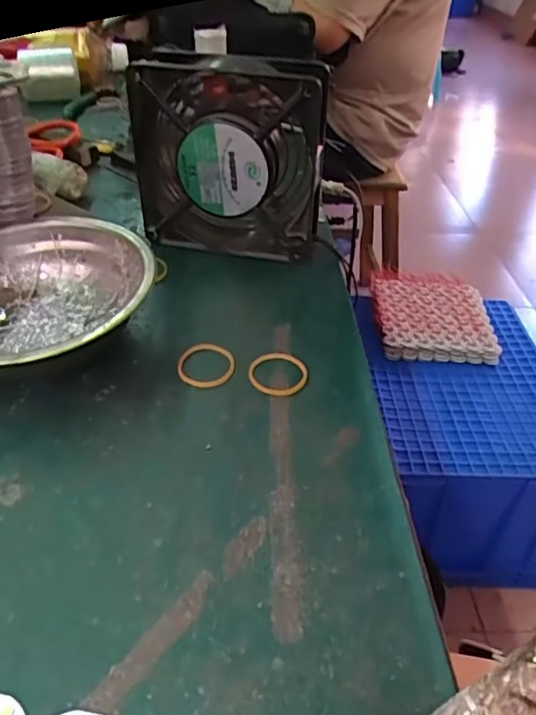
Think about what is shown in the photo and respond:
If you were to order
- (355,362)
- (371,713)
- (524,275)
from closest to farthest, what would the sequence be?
(371,713) → (355,362) → (524,275)

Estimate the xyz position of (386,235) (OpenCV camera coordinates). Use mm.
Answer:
(281, -290, 1350)

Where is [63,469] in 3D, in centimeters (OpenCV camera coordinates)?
(-9.0, 5.0, 25.2)

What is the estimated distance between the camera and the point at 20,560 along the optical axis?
0.713 ft

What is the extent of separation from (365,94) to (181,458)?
1.08 meters

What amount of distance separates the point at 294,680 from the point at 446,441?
31.29 inches

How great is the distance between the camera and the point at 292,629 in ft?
0.66

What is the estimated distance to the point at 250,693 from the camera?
0.604ft

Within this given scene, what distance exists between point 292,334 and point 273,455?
0.306 ft

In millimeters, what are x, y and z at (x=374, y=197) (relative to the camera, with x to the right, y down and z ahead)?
(236, -353, 1257)

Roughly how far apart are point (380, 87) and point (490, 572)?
3.090 feet

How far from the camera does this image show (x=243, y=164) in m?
0.36

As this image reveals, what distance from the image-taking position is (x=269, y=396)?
0.29m

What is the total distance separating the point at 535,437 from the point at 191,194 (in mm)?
781

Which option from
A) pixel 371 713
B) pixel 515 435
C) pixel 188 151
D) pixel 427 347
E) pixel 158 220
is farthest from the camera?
pixel 427 347

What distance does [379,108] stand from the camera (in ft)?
3.74

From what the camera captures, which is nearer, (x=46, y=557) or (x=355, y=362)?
(x=46, y=557)

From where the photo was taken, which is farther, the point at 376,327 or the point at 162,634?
the point at 376,327

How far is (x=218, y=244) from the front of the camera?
1.344 feet

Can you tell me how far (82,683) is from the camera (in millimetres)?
184

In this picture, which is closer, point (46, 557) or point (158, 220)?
point (46, 557)

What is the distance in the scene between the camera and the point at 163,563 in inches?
8.59

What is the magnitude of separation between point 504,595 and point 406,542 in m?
0.94
